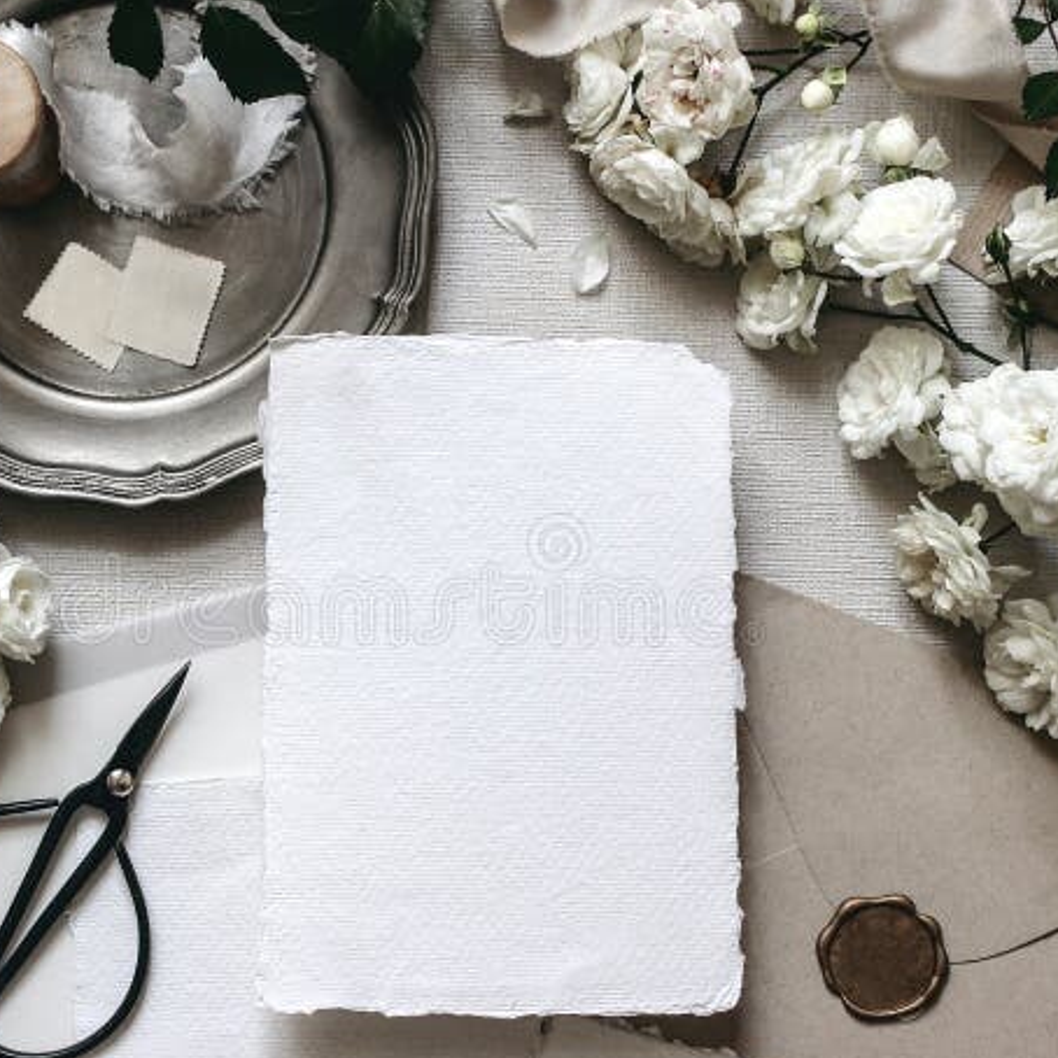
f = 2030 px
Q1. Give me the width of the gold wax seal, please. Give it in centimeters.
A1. 3.0 centimeters

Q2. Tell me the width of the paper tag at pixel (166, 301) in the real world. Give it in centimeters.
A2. 2.2 centimeters

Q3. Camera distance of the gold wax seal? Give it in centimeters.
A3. 47.9 centimeters

